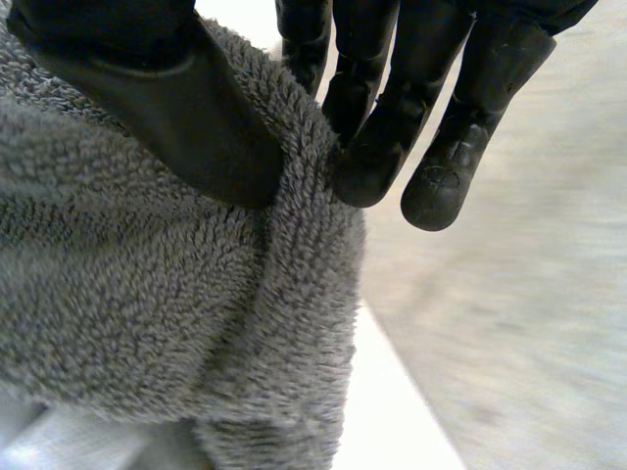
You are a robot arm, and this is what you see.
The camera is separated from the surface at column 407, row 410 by 20.4 in.
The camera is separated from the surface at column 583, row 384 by 18.2 in.
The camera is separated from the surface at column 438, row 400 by 21.6 in.
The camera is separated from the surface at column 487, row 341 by 20.8 in.
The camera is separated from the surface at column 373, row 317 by 24.4 in.
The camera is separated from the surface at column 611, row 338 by 17.9 in.
